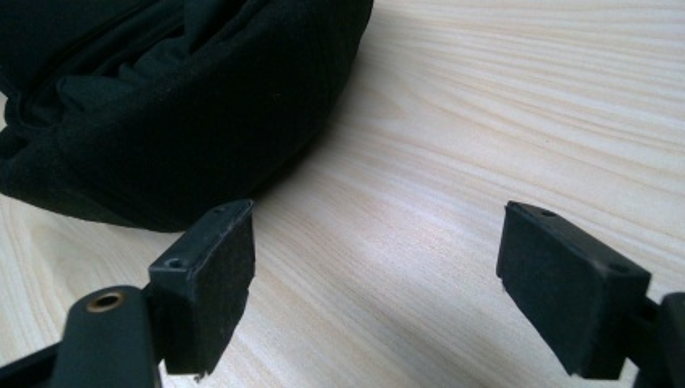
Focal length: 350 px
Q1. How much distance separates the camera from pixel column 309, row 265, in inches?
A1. Approximately 6 inches.

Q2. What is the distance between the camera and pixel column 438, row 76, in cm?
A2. Pixel column 438, row 76 sits about 20 centimeters away.

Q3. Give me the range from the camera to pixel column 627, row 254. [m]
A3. Roughly 0.13 meters.

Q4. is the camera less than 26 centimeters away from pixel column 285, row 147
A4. Yes.

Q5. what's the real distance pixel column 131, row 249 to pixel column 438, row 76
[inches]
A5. Just about 8 inches.

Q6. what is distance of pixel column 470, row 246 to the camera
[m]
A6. The depth is 0.14 meters.

